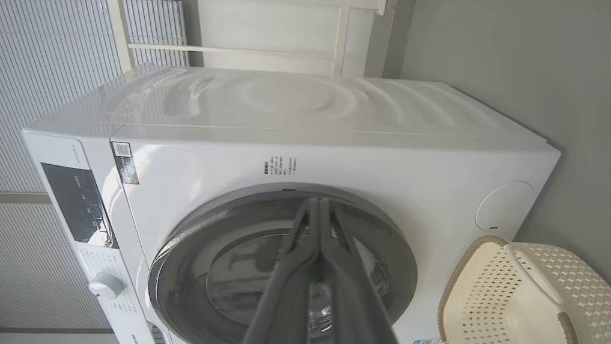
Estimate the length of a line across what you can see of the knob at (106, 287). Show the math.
Real span ≈ 5.4 cm
Endpoints: (94, 277), (117, 296)
Span in pixels = √((117 - 94)² + (296 - 277)²) = 30 px
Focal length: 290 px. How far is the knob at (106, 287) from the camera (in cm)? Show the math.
Depth = focal length × real span / span in pixels = 290 × 5.4 / 30 = 52.2 cm
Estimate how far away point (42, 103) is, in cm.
126.6
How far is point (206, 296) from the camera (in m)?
0.557
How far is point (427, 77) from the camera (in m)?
0.948
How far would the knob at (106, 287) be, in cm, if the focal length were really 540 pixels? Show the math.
Depth = focal length × real span / span in pixels = 540 × 5.4 / 30 = 97.2 cm
